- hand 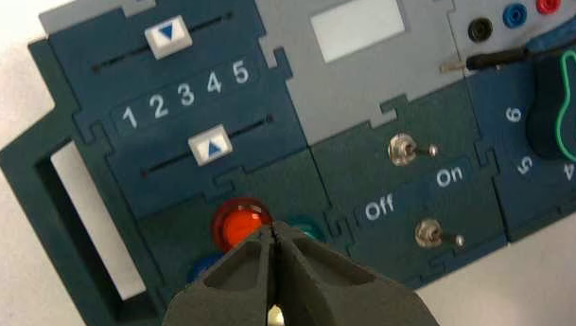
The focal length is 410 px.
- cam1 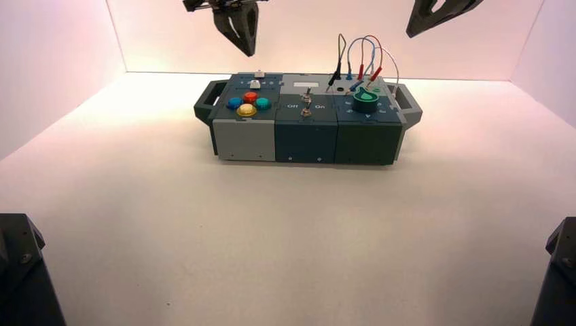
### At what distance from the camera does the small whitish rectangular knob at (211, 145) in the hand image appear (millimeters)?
207

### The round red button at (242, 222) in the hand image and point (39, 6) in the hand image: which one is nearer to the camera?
round red button at (242, 222) in the hand image

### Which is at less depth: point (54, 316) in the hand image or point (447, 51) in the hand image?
point (447, 51) in the hand image

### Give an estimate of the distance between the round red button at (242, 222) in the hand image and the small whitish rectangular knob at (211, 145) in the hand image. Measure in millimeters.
43

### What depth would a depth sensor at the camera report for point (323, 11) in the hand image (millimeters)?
216

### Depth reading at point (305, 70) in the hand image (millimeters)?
218

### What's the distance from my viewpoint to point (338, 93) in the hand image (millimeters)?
224

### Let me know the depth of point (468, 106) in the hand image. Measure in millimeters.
246

